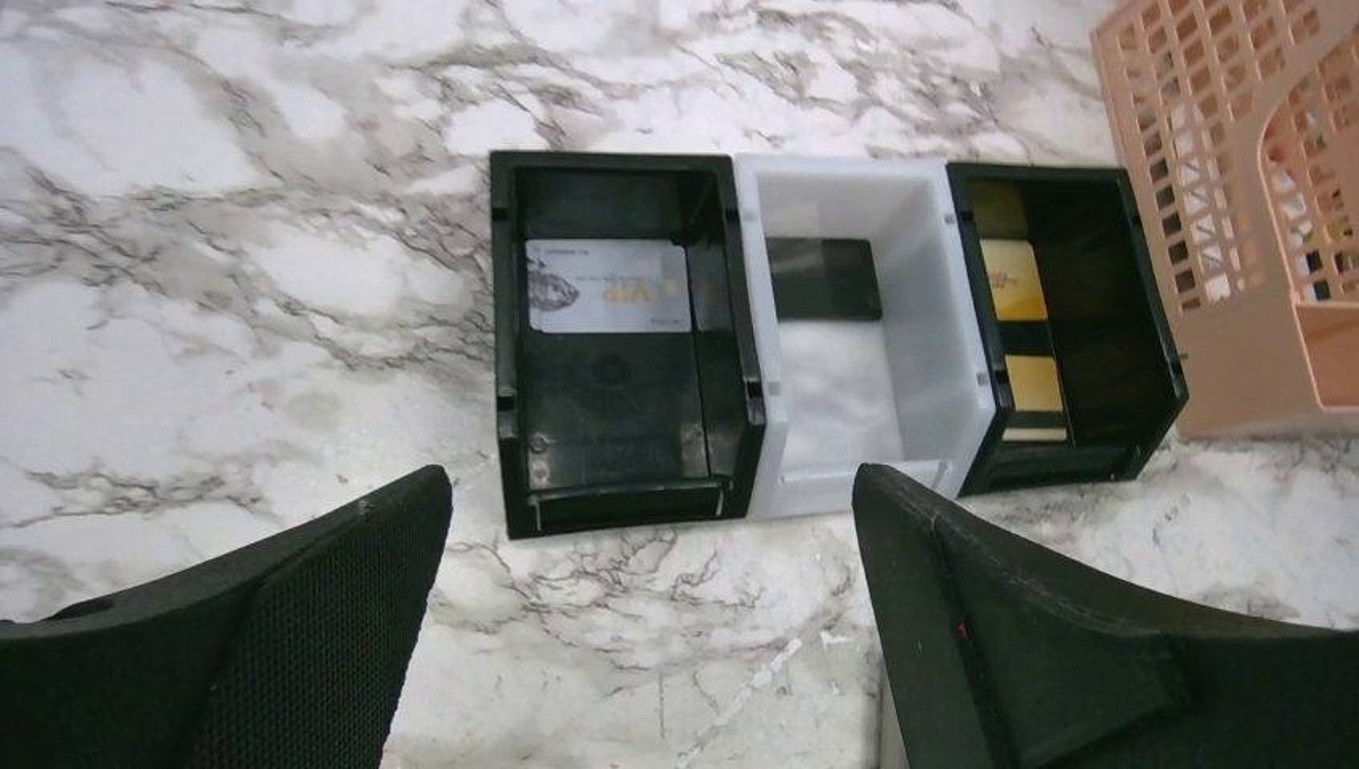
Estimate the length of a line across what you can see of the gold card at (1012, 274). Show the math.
Real span ≈ 5.5 cm
Opposite edges: (1005, 241), (1023, 319)
Span in the image = sqrt((1023 - 1005)^2 + (319 - 241)^2) = 80 px
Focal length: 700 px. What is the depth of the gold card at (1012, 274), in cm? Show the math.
Distance = focal length * real span / span in the image = 700 * 5.5 / 80 = 48.1 cm
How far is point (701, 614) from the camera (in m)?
0.37
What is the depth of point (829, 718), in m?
0.37
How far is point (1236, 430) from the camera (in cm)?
43.6
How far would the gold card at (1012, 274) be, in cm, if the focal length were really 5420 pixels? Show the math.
Distance = focal length * real span / span in the image = 5420 * 5.5 / 80 = 372.6 cm
